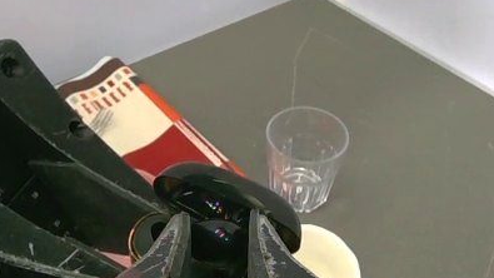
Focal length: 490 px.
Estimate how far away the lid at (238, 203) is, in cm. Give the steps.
Real size ≈ 4.9 cm
Opposite edges: (158, 176), (299, 224)
Apparent size = √((299 - 158)² + (224 - 176)²) = 149 px
Distance from the camera = focal length × real size / apparent size = 490 × 4.9 / 149 = 16.1 cm
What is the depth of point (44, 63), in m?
0.685
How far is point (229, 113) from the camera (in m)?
0.651
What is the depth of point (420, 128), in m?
0.637
